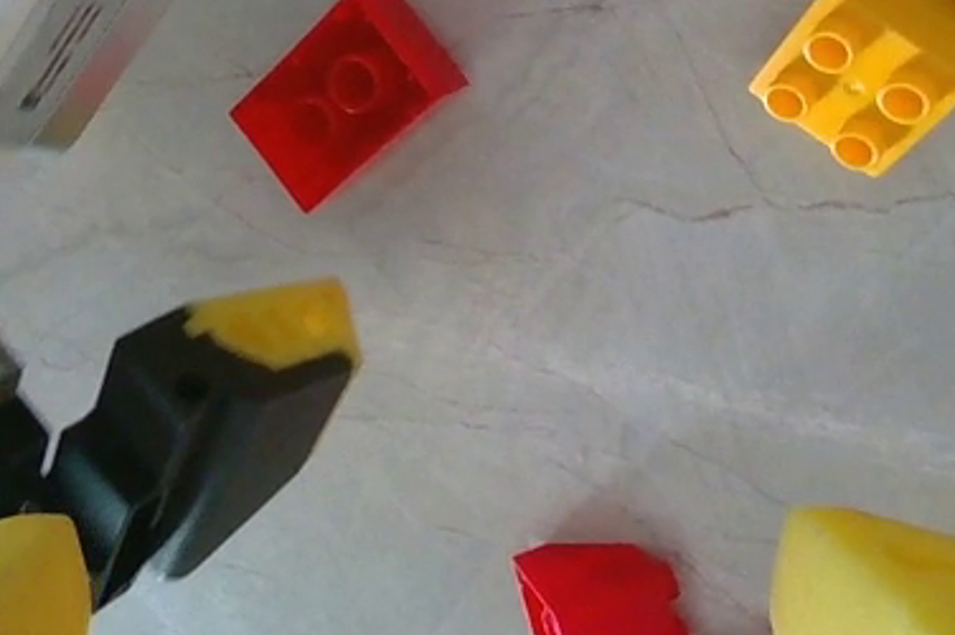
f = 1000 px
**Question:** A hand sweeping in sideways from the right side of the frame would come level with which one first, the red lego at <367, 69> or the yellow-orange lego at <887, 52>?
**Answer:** the yellow-orange lego

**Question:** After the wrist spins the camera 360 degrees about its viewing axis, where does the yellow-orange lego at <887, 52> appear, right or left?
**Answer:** right

